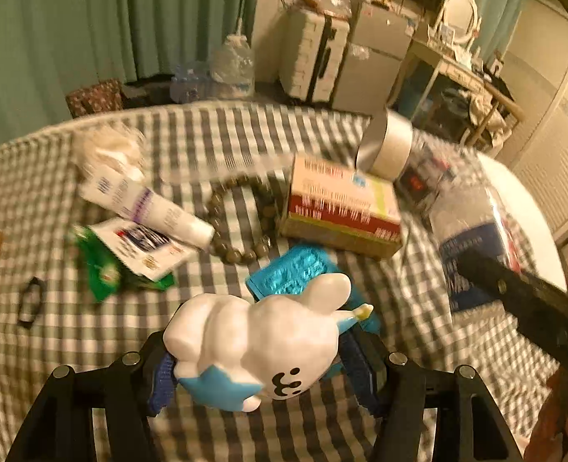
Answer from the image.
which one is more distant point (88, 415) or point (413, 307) point (413, 307)
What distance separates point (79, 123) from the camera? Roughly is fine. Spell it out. nine inches
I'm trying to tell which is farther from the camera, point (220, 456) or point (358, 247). point (358, 247)
